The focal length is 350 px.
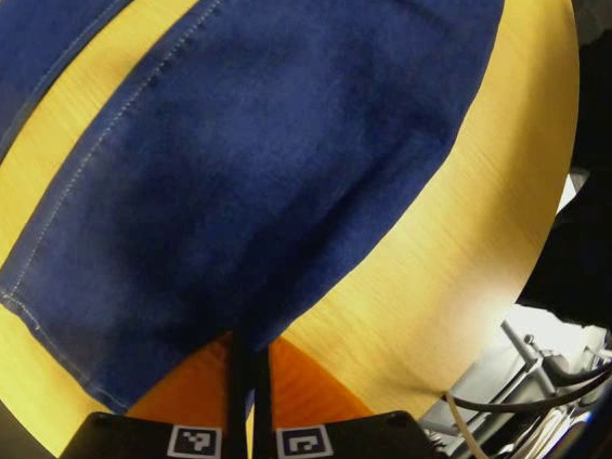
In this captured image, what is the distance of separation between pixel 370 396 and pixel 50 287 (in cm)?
19.6

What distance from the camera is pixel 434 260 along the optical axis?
16.0cm

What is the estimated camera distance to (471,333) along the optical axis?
164 millimetres

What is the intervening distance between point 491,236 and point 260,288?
118 mm

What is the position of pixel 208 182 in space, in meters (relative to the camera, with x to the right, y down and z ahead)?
(-0.045, -0.024, 0.154)

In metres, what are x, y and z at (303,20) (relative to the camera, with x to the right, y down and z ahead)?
(0.003, -0.121, 0.148)

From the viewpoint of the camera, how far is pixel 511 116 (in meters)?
0.155

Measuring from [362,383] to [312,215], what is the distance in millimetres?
104

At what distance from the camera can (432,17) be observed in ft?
0.472

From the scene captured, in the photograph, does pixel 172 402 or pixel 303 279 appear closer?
pixel 172 402

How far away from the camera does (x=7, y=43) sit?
0.497ft

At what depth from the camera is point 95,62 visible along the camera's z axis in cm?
15.8

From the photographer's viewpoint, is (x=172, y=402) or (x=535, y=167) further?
(x=535, y=167)

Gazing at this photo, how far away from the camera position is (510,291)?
0.534 ft

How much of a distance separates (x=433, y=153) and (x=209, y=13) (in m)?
0.145

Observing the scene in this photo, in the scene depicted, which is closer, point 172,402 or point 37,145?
point 172,402

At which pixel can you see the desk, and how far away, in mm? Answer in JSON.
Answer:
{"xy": [455, 224], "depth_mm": 159}

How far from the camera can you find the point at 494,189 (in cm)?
15.8

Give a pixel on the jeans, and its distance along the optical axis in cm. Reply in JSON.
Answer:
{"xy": [250, 114], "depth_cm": 15.1}
